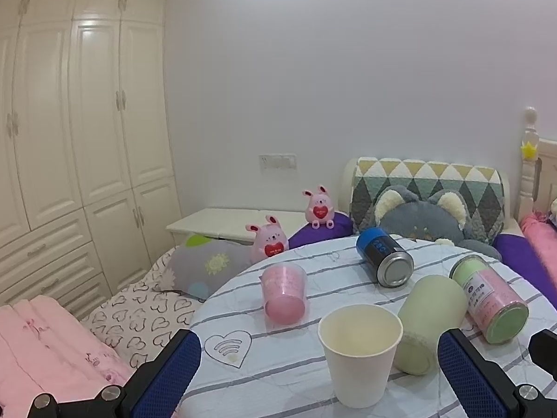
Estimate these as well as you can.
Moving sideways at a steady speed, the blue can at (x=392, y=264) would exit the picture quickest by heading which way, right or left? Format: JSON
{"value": "right"}

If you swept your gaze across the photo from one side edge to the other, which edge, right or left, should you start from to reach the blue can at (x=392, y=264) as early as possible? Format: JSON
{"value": "right"}

